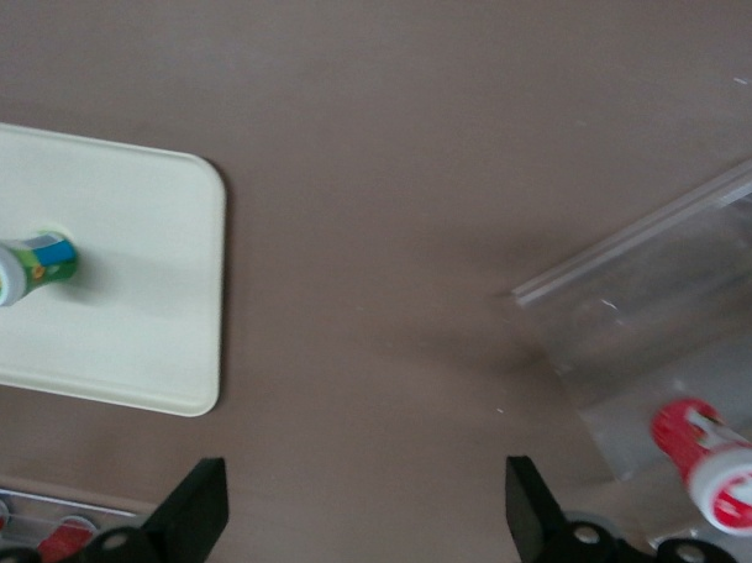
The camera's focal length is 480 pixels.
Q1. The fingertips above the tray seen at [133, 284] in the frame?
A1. No.

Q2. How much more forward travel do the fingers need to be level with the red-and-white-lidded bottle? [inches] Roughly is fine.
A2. Close to 5 inches.

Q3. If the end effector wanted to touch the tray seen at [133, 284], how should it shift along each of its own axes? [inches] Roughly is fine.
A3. 10 inches left, 1 inch up and 12 inches forward from the fingertips.

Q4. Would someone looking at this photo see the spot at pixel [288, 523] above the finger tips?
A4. No.

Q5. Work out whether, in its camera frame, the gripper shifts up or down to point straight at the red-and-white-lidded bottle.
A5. Move down in the image.

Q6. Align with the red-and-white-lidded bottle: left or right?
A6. Confirmed: right.

